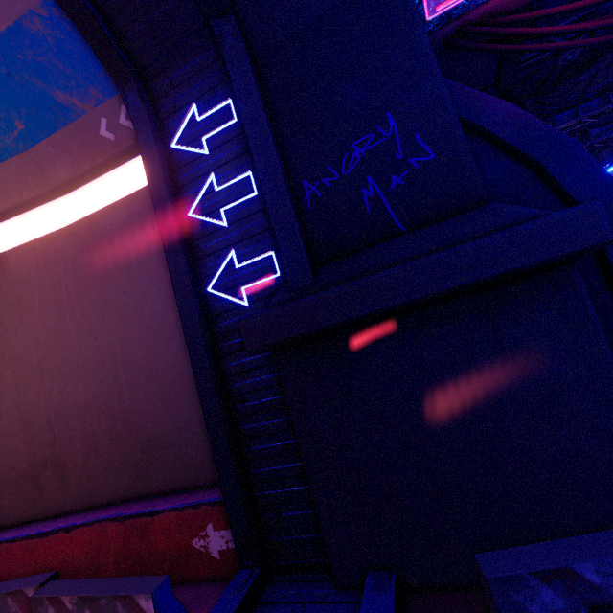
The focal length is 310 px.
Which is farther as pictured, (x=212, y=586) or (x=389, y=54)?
(x=212, y=586)

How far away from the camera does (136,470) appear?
6.43 meters

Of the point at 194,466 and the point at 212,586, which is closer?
the point at 212,586

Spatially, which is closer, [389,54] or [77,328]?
[389,54]

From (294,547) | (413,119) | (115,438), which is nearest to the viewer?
(413,119)

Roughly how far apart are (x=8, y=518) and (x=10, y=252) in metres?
6.18

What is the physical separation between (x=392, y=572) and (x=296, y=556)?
1.58 m

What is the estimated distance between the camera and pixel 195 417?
608 cm

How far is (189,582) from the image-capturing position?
210 inches

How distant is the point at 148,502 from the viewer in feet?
19.9

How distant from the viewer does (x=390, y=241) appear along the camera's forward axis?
4438mm

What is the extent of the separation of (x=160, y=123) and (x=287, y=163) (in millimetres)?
2875

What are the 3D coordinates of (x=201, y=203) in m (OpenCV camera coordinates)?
(-1.89, -1.86, 5.53)

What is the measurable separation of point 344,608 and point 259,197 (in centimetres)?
594

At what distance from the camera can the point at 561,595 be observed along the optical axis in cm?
266

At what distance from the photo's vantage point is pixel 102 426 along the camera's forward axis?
6.70m

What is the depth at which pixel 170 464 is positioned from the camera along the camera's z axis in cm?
620

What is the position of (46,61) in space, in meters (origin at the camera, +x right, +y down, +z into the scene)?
(-4.98, -4.69, 5.87)

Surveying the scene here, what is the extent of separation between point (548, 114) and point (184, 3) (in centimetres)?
1827

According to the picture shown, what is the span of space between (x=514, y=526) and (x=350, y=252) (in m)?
3.98

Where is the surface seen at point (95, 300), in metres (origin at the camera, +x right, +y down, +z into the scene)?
(-4.76, -0.14, 6.91)

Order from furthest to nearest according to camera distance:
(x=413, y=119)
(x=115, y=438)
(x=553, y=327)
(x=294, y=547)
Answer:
(x=115, y=438) > (x=294, y=547) > (x=413, y=119) > (x=553, y=327)

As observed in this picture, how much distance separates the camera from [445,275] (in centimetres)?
360
